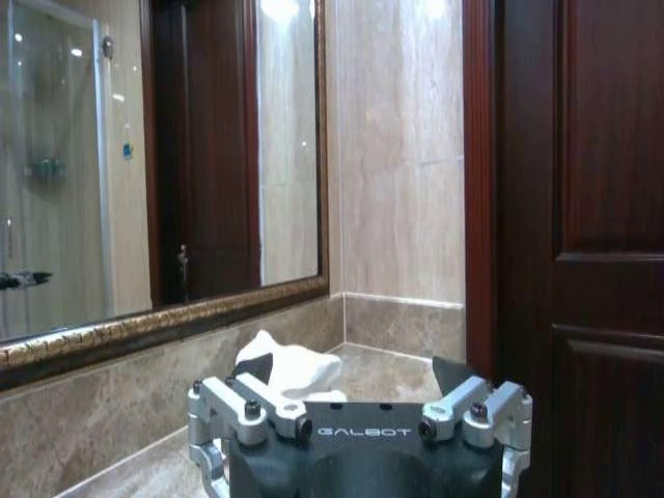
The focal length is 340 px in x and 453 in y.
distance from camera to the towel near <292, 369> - 65.2 cm
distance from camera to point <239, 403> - 14.3 cm
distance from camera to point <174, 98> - 163.5 cm
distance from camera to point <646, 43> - 76.8 cm
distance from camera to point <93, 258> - 188.1 cm
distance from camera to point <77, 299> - 196.8 cm
